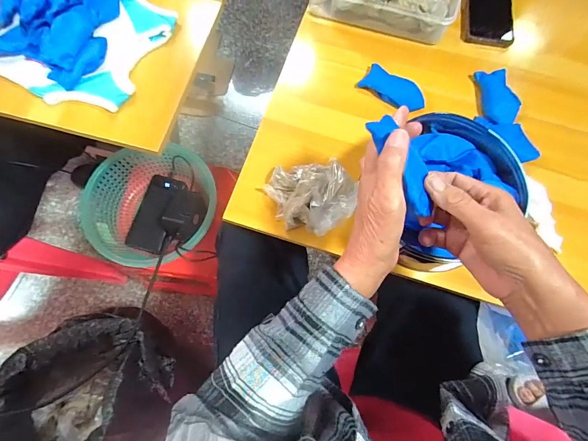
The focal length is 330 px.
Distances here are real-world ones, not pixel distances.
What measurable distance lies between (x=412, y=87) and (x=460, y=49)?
5.47 inches

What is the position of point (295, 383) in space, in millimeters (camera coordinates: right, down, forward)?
(1, 144, 288)

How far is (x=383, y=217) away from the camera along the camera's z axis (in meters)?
0.264

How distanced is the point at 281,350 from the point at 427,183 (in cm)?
19.6

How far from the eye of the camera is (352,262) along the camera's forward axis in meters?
0.287

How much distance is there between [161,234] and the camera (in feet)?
2.123

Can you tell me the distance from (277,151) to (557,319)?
0.364 meters

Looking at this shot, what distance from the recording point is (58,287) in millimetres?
921

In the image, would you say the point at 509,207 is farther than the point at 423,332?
No

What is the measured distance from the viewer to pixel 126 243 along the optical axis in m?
0.649

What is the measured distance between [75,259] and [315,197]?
2.218ft

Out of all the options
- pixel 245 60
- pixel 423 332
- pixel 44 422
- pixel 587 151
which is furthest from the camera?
pixel 245 60

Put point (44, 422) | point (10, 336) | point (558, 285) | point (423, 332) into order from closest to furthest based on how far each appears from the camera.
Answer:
1. point (558, 285)
2. point (423, 332)
3. point (44, 422)
4. point (10, 336)

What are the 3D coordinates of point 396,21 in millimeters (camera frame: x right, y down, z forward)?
(164, -320, 524)

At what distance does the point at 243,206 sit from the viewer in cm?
45.5

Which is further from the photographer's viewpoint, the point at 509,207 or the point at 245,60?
the point at 245,60

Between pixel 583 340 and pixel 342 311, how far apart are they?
0.184 meters

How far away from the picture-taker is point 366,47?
0.558 m

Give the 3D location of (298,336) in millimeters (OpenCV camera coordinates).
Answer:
(4, 102, 285)

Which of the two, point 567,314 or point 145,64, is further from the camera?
point 145,64

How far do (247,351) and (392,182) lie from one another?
7.90 inches

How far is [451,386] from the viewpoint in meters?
0.408

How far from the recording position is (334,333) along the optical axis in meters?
0.291
